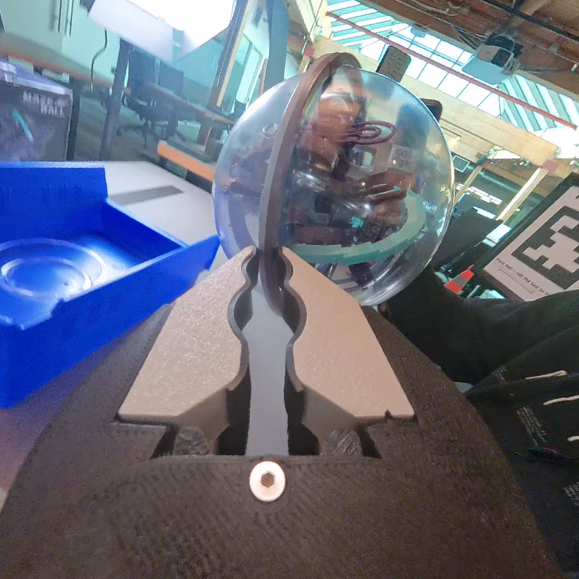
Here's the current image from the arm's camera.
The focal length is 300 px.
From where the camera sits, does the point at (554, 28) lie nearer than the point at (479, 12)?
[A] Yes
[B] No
[A]
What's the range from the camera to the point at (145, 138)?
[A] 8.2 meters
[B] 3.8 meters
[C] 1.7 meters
[B]
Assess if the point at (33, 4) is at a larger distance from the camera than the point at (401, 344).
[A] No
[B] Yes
[B]
